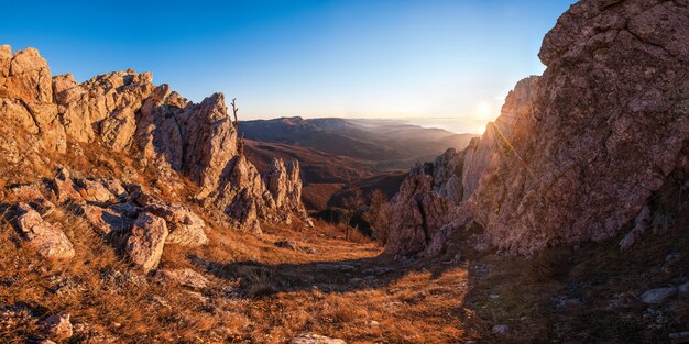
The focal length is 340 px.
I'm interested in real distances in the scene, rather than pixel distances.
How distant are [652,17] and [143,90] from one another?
4493 centimetres

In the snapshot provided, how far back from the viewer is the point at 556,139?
16.8 m

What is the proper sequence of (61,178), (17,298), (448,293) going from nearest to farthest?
(17,298)
(448,293)
(61,178)

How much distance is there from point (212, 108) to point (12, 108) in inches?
965

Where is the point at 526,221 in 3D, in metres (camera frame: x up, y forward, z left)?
(-2.39, 16.55, -8.77)

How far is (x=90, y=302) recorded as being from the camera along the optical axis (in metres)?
8.08

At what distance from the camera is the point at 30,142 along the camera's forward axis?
69.5 ft

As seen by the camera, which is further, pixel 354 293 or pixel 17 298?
pixel 354 293

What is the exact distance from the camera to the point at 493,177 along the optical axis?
2345cm

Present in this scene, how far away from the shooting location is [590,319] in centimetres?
832

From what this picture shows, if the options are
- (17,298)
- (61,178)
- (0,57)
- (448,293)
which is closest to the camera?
(17,298)

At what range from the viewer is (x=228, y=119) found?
156 ft

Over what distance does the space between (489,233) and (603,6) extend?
12.8 meters

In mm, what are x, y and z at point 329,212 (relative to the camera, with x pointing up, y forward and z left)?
(-9416, 79438, 3436)

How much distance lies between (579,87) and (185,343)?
62.6ft

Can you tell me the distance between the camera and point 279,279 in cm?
1542

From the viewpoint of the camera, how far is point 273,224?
176 feet

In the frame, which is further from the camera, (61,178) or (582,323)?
(61,178)

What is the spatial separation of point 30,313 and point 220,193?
1527 inches

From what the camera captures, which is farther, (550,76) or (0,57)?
(0,57)

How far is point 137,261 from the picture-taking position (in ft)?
35.8

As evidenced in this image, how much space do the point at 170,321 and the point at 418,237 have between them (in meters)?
23.1

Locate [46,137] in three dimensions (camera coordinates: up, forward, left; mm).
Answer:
(2394, 24109, 20893)
